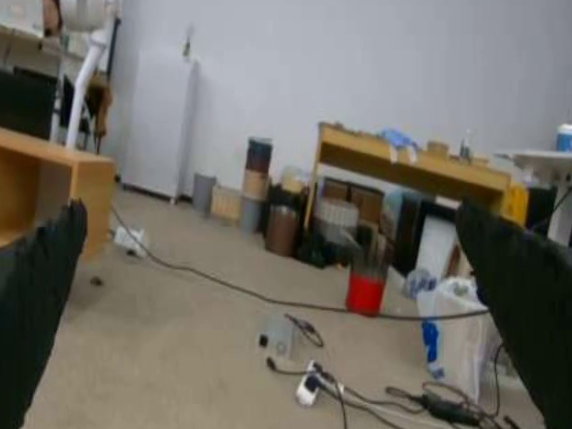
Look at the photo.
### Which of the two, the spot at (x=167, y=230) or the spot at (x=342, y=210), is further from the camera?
That would be the spot at (x=342, y=210).

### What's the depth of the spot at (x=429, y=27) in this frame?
I'd estimate 4.43 metres.

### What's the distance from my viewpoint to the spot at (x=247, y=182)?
It's 3.82 metres away.

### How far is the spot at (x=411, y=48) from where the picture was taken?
Maybe 4.44 metres.

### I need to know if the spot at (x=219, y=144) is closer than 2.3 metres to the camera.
No

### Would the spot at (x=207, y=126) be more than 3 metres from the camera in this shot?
Yes

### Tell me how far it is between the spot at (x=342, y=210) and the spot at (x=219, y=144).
I get 1.52 metres.

